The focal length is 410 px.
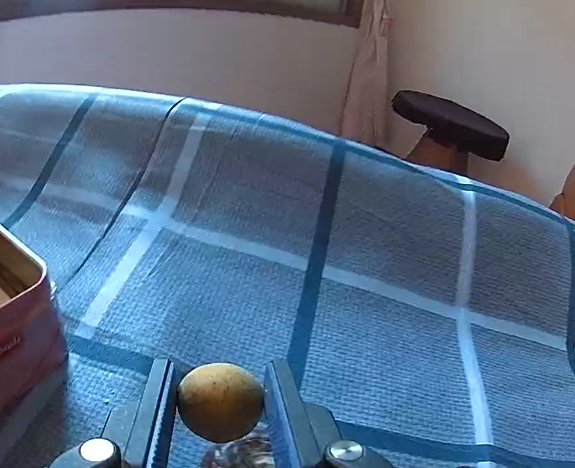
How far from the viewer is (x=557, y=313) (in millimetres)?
256

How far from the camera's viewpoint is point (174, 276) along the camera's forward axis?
8.72 inches

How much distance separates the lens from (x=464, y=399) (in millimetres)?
193

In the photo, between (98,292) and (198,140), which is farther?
(198,140)

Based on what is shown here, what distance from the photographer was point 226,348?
0.632 feet

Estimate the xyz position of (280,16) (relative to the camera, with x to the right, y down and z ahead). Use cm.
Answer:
(0.3, -93.1, 159.0)

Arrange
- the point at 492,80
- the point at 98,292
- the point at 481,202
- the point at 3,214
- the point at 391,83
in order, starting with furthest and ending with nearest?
the point at 391,83 → the point at 492,80 → the point at 481,202 → the point at 3,214 → the point at 98,292

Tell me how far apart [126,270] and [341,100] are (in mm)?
2216

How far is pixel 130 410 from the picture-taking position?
0.287 feet

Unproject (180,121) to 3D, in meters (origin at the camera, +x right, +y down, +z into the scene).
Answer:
(-0.078, -0.086, 0.295)

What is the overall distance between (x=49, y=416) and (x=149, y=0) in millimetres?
1314

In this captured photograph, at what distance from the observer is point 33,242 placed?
0.23 metres

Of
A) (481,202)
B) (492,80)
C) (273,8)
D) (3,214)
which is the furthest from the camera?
(492,80)

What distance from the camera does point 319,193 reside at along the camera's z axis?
0.28 m

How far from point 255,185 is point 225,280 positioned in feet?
0.25

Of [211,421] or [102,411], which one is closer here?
[211,421]

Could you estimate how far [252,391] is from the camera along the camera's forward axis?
0.371 ft

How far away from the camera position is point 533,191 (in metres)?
2.01

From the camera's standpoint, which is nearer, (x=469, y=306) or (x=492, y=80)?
(x=469, y=306)

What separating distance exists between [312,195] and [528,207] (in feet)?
0.58

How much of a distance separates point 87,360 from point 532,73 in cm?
235.9

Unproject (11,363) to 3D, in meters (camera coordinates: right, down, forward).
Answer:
(-0.110, 0.052, 0.133)

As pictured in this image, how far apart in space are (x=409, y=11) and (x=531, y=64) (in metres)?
0.76
